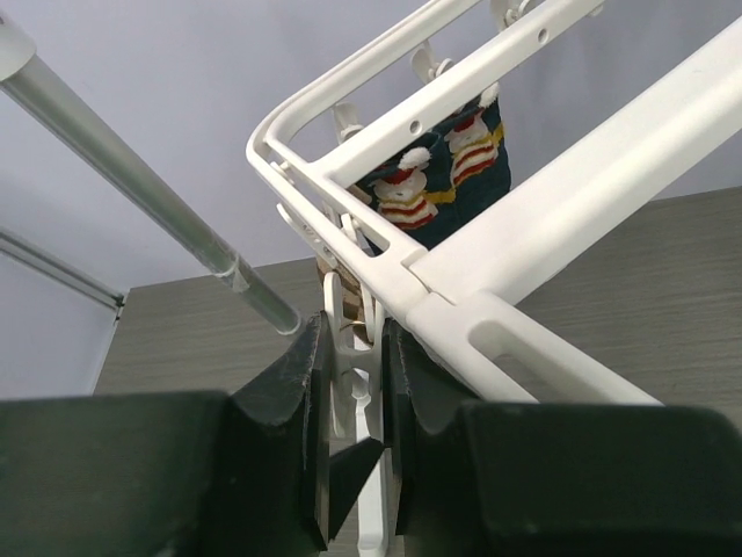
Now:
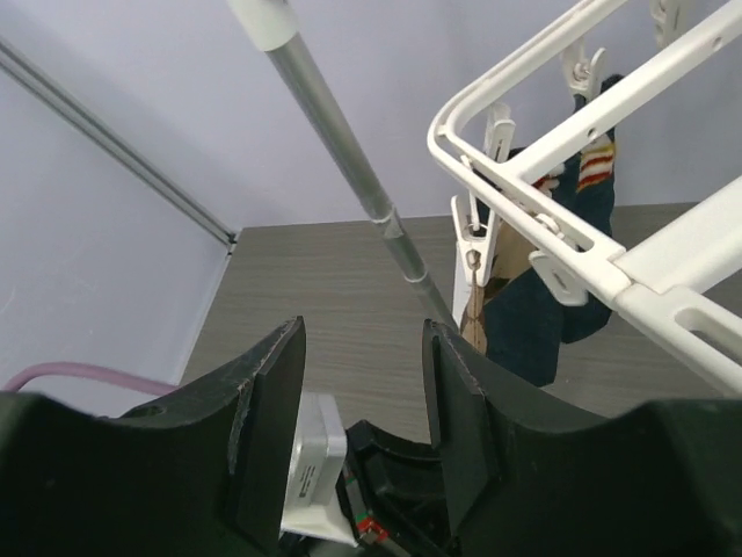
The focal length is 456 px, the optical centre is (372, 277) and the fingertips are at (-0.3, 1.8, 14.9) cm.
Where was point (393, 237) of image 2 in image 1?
[241, 290]
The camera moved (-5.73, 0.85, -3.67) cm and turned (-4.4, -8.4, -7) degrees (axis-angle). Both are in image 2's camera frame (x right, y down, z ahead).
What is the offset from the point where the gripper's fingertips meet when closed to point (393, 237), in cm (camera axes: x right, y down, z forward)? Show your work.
Same point in image 1: (241, 290)
Lens distortion: small
With the camera's turn undone = (241, 290) rotated by (4.4, 8.4, 7) degrees = (312, 244)
Shift in x = 312 - 393 = -81 px
Pixels from centre = 312 - 372 = -60 px
Depth = (focal length × move right - pixels from centre × move ahead) / shift = (456 × (-5.73) - (-60) × (-3.67)) / (-81) = (-2612.88 - 220.2) / (-81) = -2833.08 / (-81) = 35.0 cm
Right of the camera = (x - centre x) × depth / focal length = (393 - 372) × 35.0 / 456 = 1.6 cm
Down from the camera = (y - centre y) × depth / focal length = (237 - 277) × 35.0 / 456 = -3.1 cm
Offset = (right, down, depth) - fingertips = (1.6, -3.1, 35.0) - (-0.3, 1.8, 14.9) = (1.9, -4.9, 20.1) cm
Between the fingers? no
